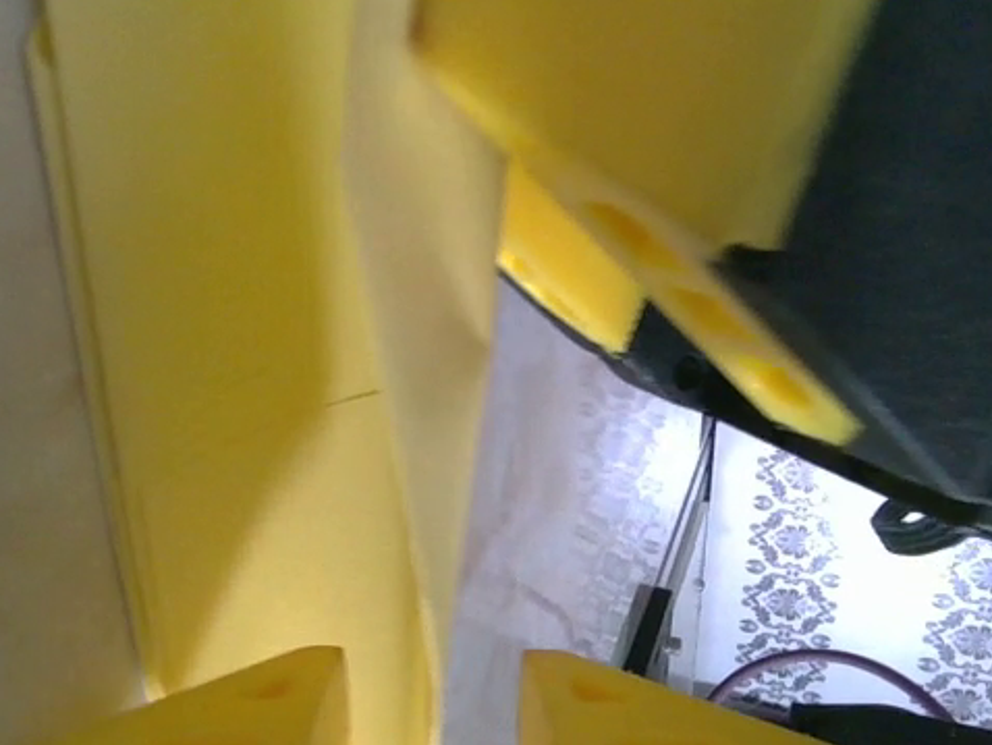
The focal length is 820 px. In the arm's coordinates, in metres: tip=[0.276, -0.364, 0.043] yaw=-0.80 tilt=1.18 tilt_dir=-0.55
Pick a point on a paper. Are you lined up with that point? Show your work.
Paper: at (243, 301)
Where the gripper would land if it went straight down: (246, 641)
Error right in the image ≈ 0.001 m
Error up in the image ≈ 0.043 m
Image right, in the arm's axes = (cos(yaw), sin(yaw)) = (cos(-0.80), sin(-0.80)) = (0.697, -0.717)
Image up, in the arm's axes = (-sin(yaw), cos(yaw)) = (0.717, 0.697)
Move = error right × image right + error up × image up = 0.001 × (0.697, -0.717) + 0.043 × (0.717, 0.697) = (0.032, 0.029) m
Target = tip + move = (0.276, -0.364) + (0.032, 0.029) = (0.308, -0.335) m
Length of the move = √(0.032² + 0.029²) = 0.043 m
Lined up (within 0.02 m)? 0.043 ≥ 0.02, so no
